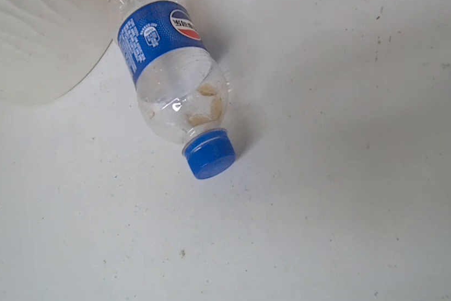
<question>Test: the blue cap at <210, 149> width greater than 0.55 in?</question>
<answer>Yep</answer>
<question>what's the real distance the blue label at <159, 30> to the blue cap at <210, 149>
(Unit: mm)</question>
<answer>~82 mm</answer>
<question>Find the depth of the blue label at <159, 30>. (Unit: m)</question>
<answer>~0.244 m</answer>
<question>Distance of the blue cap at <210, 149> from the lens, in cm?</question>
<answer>~22.7 cm</answer>
